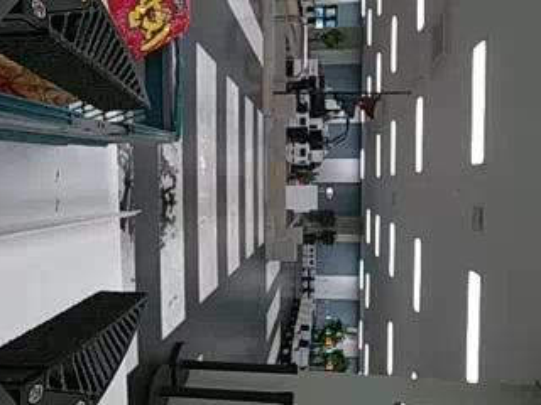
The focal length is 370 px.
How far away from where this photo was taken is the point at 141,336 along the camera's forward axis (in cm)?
218.5

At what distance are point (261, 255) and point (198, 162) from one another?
3383 mm

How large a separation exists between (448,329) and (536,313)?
6.903 ft

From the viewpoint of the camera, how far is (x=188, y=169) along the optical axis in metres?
2.905

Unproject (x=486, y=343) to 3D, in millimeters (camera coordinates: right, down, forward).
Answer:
(2138, 1403, 3573)

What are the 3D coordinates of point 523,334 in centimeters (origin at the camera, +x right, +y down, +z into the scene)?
(205.8, 108.2, 292.3)

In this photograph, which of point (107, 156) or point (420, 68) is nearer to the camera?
point (107, 156)

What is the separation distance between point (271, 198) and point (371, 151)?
620.8 centimetres

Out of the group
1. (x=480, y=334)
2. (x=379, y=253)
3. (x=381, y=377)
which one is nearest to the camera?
(x=381, y=377)

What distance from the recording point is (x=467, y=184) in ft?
13.422

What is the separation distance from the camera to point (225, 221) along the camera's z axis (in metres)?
3.985

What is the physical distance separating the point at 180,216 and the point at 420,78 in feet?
16.618

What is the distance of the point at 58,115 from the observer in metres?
0.255

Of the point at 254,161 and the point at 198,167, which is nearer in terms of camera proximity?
the point at 198,167

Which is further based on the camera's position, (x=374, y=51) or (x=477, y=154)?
(x=374, y=51)

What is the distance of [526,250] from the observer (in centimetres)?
288.1

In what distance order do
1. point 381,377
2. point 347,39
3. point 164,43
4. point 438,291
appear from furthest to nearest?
point 347,39 > point 438,291 > point 381,377 > point 164,43

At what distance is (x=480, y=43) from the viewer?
3.747m

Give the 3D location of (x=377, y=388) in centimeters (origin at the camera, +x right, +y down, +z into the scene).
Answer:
(80.0, 139.3, 270.6)

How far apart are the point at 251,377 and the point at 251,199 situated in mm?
2819

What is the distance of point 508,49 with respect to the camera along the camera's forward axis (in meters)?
3.219

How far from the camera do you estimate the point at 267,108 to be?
20.951 feet

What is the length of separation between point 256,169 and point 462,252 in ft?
10.113
